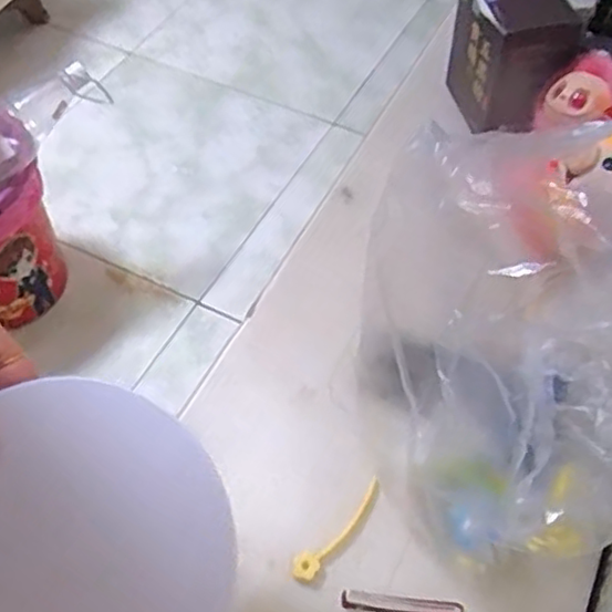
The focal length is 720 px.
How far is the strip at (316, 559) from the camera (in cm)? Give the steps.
Edge pixels: (377, 480), (294, 579)
True size: about 9.0 cm
Size in pixels = sqrt((377 - 294)^2 + (579 - 480)^2) = 129 px
Depth = focal length * true size / size in pixels = 720 * 9.0 / 129 = 50.2 cm
